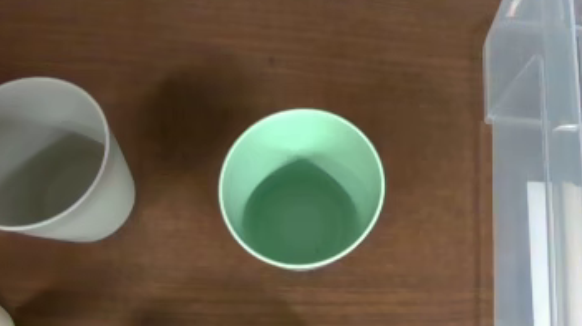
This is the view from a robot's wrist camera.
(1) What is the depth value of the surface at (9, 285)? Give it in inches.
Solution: Roughly 13 in
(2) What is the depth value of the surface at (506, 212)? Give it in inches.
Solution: Roughly 12 in
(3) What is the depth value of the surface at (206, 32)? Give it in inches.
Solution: Roughly 15 in
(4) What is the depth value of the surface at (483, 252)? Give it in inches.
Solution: Roughly 13 in
